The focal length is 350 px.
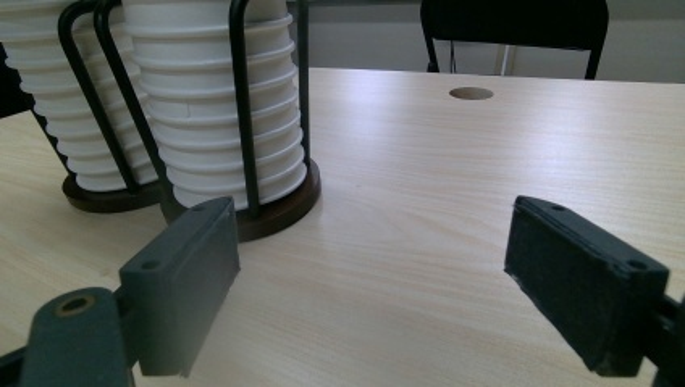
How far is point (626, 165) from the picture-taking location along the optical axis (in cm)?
25.4

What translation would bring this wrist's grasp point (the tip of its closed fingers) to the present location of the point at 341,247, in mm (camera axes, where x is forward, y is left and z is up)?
(87, 9, -24)

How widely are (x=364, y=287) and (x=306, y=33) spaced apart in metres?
0.15

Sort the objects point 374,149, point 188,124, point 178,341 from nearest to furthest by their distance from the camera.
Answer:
point 178,341, point 188,124, point 374,149

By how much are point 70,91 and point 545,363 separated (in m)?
0.28

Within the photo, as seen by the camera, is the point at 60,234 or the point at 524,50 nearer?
the point at 60,234

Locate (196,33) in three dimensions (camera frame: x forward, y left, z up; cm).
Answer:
(15.5, 6.5, 7.1)

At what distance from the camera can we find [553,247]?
0.265ft

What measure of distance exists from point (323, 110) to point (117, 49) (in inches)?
9.15

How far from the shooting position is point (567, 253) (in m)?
0.08

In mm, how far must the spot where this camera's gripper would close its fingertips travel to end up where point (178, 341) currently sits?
64

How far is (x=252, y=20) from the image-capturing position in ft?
0.55

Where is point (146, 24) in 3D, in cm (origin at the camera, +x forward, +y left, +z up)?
(15.8, 8.9, 7.6)

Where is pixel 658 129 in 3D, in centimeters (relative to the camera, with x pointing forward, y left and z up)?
(29.9, -27.1, 5.4)

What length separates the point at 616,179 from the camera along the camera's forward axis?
23.9cm

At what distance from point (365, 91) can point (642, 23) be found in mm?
1301

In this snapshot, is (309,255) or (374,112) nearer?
(309,255)

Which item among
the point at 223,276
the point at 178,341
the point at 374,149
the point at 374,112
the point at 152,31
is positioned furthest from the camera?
the point at 374,112

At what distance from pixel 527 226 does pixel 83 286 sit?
0.699ft

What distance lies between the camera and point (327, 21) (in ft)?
5.17

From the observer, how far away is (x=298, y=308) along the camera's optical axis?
165mm

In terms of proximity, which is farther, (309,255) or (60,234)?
(60,234)

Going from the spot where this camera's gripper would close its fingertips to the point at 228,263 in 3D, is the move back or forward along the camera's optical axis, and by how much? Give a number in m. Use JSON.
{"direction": "back", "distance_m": 0.018}

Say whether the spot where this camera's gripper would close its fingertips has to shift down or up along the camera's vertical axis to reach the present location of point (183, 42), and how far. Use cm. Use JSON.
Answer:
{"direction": "up", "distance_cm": 7.5}

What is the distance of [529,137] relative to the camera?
11.92 inches

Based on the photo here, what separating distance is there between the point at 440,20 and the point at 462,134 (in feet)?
2.62

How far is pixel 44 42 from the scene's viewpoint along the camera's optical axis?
0.634ft
